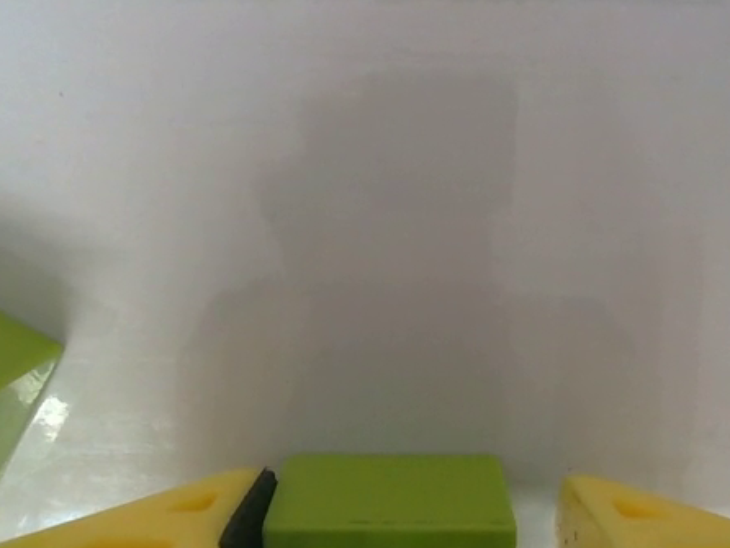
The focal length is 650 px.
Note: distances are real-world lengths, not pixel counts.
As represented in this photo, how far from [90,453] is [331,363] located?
4.1cm

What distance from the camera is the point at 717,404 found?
0.309 ft

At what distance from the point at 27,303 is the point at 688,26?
0.102 metres

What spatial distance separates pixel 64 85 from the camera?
0.297 ft

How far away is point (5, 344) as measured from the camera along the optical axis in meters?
0.093

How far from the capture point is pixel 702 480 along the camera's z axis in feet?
0.318

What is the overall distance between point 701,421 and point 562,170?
4.4 centimetres

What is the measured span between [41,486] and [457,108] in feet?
0.283

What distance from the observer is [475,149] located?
89 mm

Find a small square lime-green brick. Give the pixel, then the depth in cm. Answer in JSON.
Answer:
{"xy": [392, 534], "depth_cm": 7.9}

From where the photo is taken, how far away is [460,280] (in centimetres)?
9.3

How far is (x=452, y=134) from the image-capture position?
89 mm

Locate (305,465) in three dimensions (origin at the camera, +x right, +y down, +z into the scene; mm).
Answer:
(-9, 28, 96)

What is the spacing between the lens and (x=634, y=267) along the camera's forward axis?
91 mm

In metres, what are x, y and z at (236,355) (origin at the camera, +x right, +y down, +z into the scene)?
(-0.019, 0.012, 0.097)
